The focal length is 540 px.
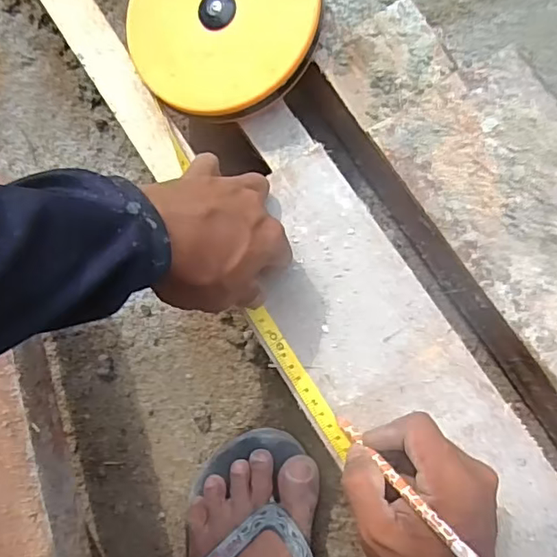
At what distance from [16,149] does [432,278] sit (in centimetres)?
40.3

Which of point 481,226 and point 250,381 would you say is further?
point 250,381

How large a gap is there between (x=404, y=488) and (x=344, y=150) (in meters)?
0.284

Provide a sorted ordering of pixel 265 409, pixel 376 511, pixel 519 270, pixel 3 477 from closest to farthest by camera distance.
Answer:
pixel 376 511 → pixel 3 477 → pixel 519 270 → pixel 265 409

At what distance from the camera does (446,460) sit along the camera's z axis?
0.299 m

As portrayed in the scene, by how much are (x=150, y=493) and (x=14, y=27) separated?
46.0 cm

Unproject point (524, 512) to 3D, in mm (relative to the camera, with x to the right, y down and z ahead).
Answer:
(166, 159, 360)

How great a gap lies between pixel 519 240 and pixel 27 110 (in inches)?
17.73

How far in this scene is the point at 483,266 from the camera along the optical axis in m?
0.377

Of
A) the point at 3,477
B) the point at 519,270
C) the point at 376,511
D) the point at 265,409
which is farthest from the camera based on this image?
the point at 265,409

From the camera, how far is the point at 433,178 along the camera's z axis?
0.388 meters

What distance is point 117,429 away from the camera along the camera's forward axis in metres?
0.465

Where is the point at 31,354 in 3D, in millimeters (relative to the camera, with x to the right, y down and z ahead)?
(-176, 54, 372)

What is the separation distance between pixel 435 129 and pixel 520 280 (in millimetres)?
119

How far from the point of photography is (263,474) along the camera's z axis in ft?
1.366

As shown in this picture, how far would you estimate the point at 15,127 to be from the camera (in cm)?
52.1

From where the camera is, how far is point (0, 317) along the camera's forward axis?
0.218 metres

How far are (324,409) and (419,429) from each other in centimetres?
8.5

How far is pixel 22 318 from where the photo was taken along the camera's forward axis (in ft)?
0.745

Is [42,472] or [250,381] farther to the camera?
[250,381]

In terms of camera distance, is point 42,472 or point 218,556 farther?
point 218,556

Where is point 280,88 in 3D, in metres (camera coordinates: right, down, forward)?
(0.001, -0.135, 0.402)

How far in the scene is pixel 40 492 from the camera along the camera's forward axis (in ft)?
1.104
